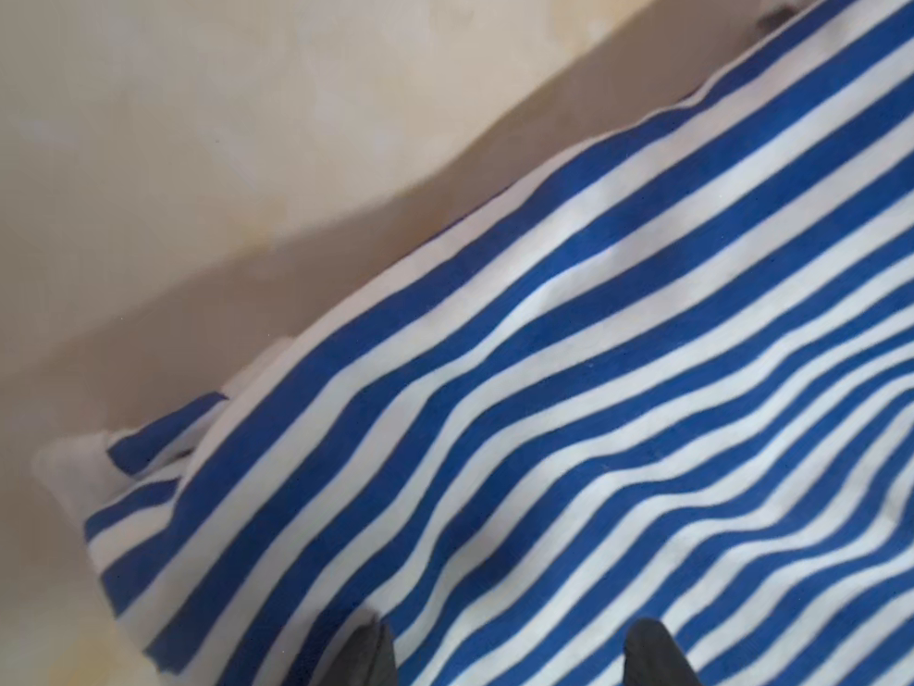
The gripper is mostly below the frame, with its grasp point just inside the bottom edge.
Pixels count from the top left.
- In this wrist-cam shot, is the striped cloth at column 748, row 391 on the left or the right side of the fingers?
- Right.
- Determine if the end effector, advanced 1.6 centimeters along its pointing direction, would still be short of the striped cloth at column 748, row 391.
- Yes.
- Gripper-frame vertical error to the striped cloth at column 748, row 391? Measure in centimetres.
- Up by 2.7 centimeters.
